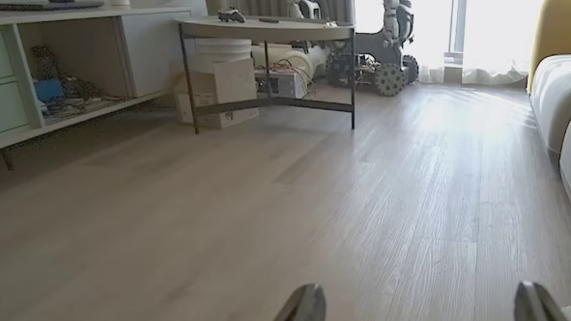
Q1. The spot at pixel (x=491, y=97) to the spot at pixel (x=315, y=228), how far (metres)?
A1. Straight line: 2.31m.

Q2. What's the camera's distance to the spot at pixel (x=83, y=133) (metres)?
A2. Its depth is about 2.58m.

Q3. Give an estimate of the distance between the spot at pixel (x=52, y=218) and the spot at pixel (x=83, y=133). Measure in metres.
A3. Estimated: 1.03m.

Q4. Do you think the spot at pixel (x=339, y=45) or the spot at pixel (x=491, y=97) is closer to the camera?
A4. Looks like the spot at pixel (x=491, y=97).

